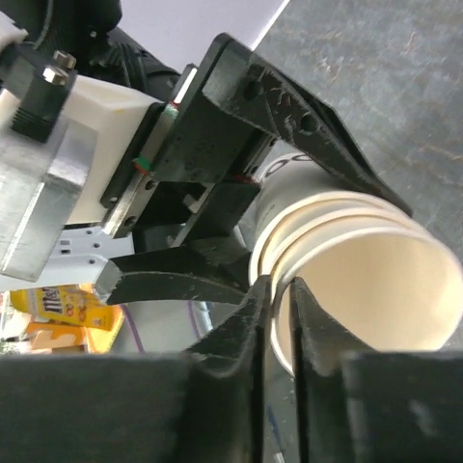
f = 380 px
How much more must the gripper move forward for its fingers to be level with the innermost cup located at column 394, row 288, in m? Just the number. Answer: 0.021
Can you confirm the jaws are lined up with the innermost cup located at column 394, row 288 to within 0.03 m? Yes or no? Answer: no
